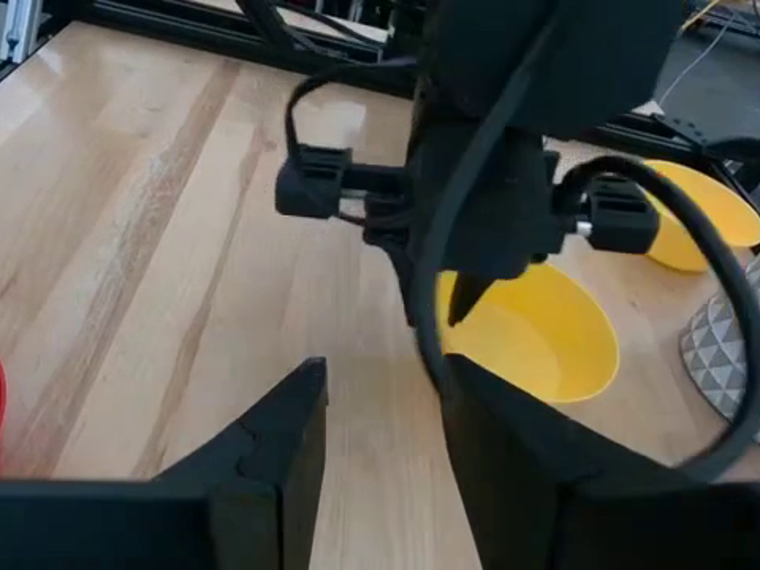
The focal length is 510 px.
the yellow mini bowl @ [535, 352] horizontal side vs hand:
right
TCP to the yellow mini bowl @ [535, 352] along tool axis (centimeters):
20.8
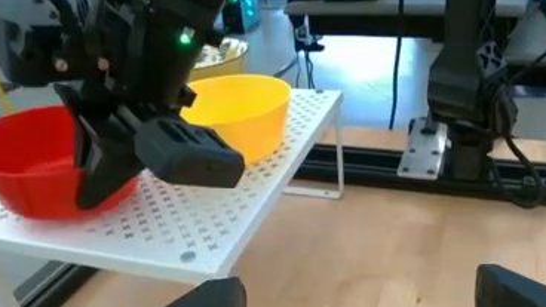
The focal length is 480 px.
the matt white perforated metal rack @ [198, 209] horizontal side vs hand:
left
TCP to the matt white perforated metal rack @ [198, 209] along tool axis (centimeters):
22.6
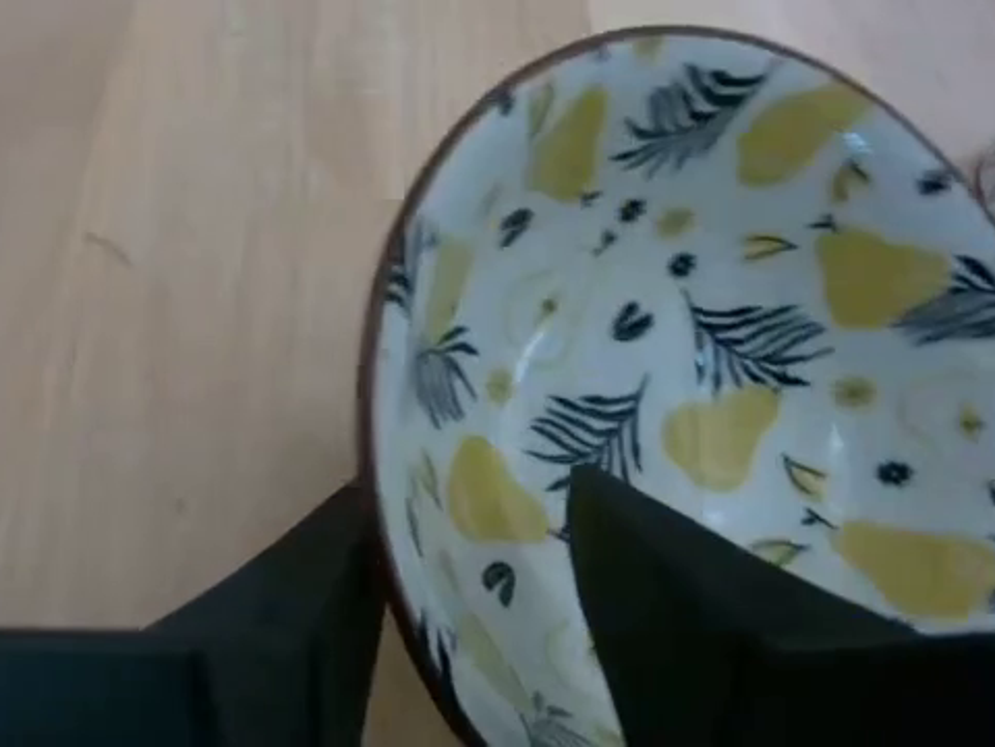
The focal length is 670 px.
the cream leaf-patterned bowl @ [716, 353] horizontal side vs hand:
right
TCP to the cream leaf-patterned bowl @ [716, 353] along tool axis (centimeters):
3.5
